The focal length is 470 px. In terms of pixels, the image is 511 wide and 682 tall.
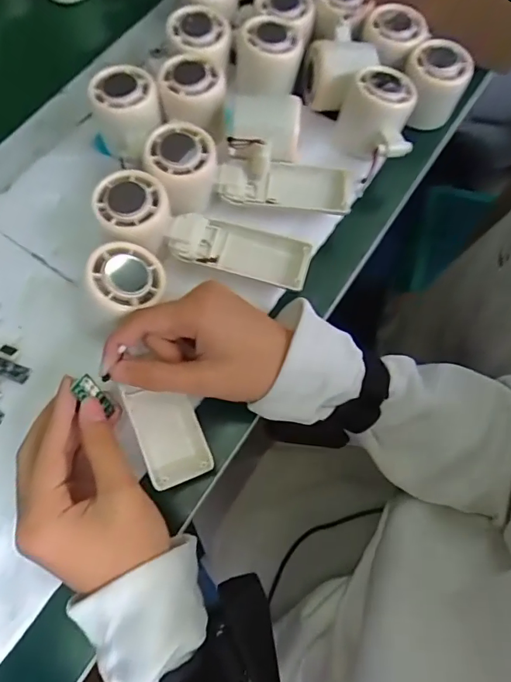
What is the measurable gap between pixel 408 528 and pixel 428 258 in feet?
1.938

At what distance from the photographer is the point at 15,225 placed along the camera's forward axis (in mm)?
395

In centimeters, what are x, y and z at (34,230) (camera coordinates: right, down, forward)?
(-18.6, -9.3, 39.5)

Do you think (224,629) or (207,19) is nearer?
(224,629)

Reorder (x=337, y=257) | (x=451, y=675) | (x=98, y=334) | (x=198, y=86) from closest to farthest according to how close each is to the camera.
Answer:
(x=451, y=675)
(x=98, y=334)
(x=198, y=86)
(x=337, y=257)

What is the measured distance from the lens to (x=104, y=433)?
0.292 meters

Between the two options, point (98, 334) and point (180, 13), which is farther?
point (180, 13)

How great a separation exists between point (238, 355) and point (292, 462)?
0.723 ft

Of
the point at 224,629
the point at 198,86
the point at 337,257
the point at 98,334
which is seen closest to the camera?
the point at 224,629

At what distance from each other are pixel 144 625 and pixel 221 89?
386 mm

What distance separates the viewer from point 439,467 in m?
0.350

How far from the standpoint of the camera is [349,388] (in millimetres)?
323

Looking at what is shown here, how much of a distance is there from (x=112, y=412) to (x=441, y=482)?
0.248 metres

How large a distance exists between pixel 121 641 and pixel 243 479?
23.4cm

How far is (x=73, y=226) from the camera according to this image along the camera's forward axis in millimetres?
391

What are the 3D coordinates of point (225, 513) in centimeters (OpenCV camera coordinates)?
(-3.0, 17.3, 47.0)

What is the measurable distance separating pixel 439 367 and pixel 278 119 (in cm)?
25.7

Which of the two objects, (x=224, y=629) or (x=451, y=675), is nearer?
(x=451, y=675)

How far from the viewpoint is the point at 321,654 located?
0.381m

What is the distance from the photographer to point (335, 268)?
0.493 metres

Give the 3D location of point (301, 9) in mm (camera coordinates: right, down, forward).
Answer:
(41, -296, 418)

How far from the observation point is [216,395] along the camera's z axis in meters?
0.310

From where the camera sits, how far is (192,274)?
0.382m
